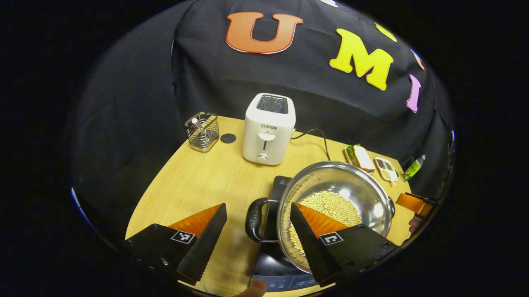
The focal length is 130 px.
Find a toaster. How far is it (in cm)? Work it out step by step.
Position in the image: (270, 127)
Opposite edges: (244, 125), (292, 133)
Apparent size = sqrt((292 - 244)^2 + (133 - 125)^2) = 49 px
Physical size ≈ 10.7 cm
Distance from the camera = focal length * physical size / apparent size = 130 * 10.7 / 49 = 28.4 cm
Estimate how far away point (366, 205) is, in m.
0.210
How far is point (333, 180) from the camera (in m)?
0.248
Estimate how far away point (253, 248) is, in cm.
18.5
